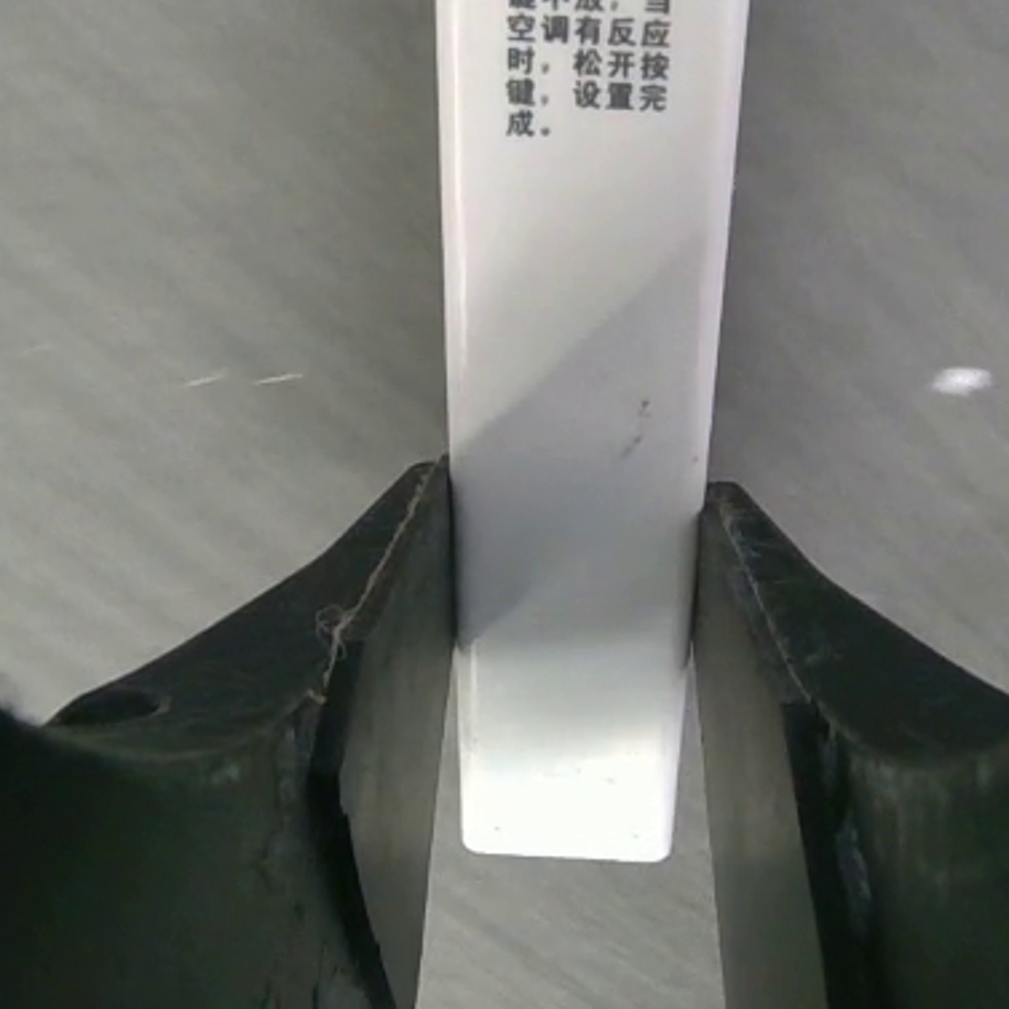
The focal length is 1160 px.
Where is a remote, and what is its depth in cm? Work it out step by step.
Location: (603, 127)
Opposite edges: (448, 293), (721, 293)
Apparent size = 721 - 448 = 273 px
True size: about 2.8 cm
Depth = focal length * true size / apparent size = 1160 * 2.8 / 273 = 11.9 cm
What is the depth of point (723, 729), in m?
0.11
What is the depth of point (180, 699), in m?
0.08
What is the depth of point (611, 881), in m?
0.20
